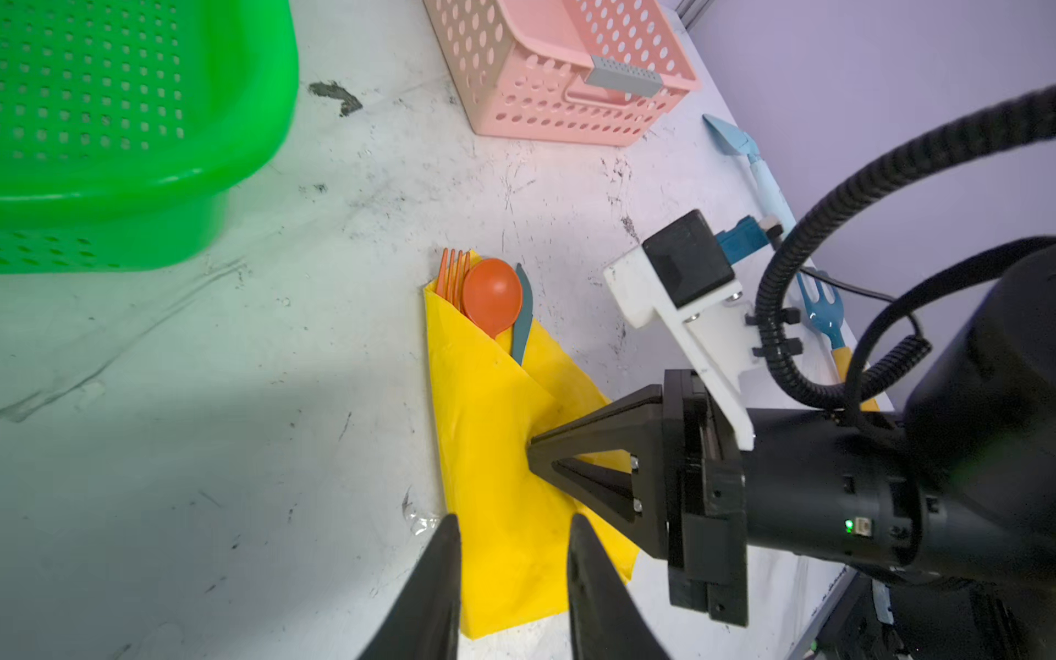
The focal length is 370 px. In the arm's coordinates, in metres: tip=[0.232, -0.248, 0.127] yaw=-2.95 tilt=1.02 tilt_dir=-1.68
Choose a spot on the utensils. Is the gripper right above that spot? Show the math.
Utensils: at (493, 303)
Spot straight below the gripper: (416, 538)
Offset right in the image ≈ 0.028 m
Offset up in the image ≈ 0.118 m
Image right, in the arm's axes = (cos(yaw), sin(yaw)) = (cos(-2.95), sin(-2.95)) = (-0.982, -0.190)
Image up, in the arm's axes = (-sin(yaw), cos(yaw)) = (0.190, -0.982)
Move = offset right × image right + offset up × image up = 0.028 × (-0.982, -0.190) + 0.118 × (0.190, -0.982) = (-0.005, -0.121) m
New position = tip + move = (0.232, -0.248) + (-0.005, -0.121) = (0.227, -0.369) m
Distance to move = √((-0.005)² + (-0.121)²) = 0.121 m
Lined up (within 0.02 m)? 0.121 ≥ 0.02, so no
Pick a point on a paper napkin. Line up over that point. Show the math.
Paper napkin: at (490, 411)
Spot straight below the gripper: (416, 538)
Offset right in the image ≈ 0.032 m
Offset up in the image ≈ 0.059 m
Image right, in the arm's axes = (cos(yaw), sin(yaw)) = (cos(-2.95), sin(-2.95)) = (-0.982, -0.190)
Image up, in the arm's axes = (-sin(yaw), cos(yaw)) = (0.190, -0.982)
Move = offset right × image right + offset up × image up = 0.032 × (-0.982, -0.190) + 0.059 × (0.190, -0.982) = (-0.020, -0.064) m
New position = tip + move = (0.232, -0.248) + (-0.020, -0.064) = (0.212, -0.312) m
Distance to move = √((-0.020)² + (-0.064)²) = 0.067 m
Lined up before the move (within 0.02 m)? 0.067 ≥ 0.02, so no
